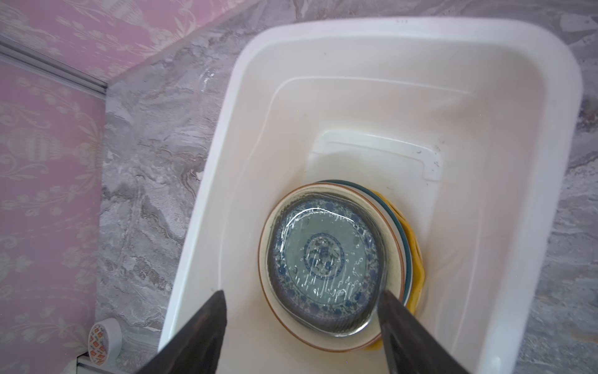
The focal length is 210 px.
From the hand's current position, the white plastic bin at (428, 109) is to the right.
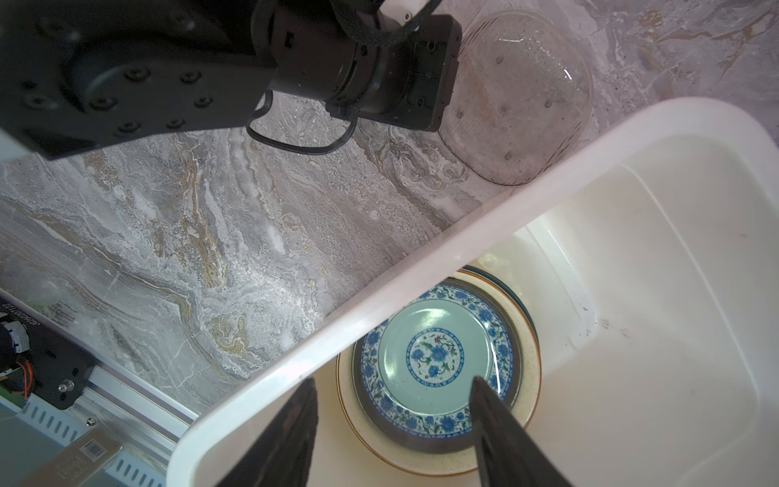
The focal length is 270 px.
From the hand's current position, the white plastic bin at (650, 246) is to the right.
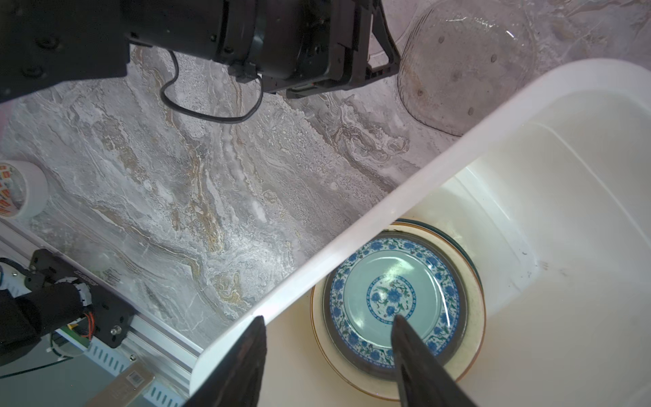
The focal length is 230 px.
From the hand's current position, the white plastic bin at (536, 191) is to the right.
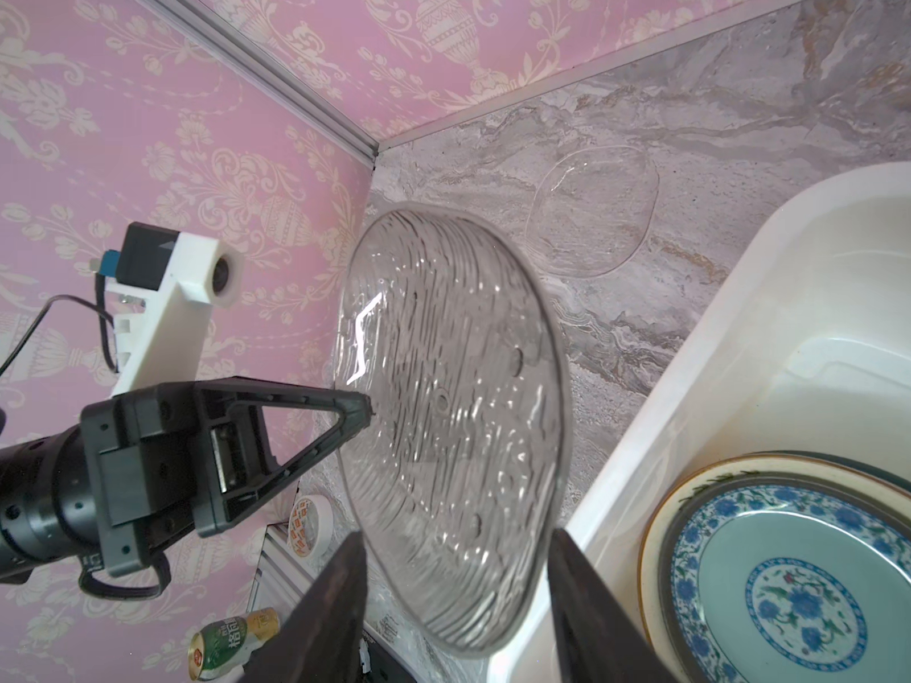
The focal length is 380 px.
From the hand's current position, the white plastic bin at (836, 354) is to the right.
